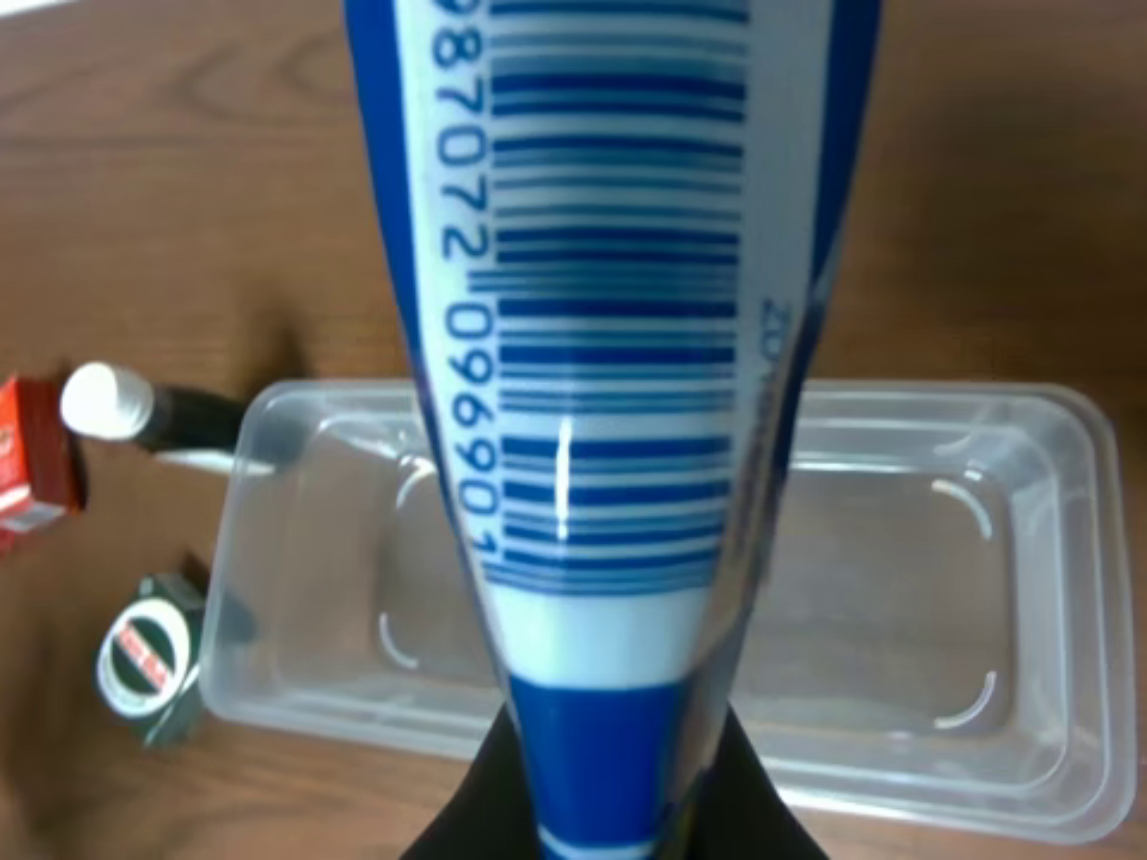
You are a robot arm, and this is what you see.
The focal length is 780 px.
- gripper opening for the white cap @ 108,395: 4 cm.
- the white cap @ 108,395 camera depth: 33 cm.
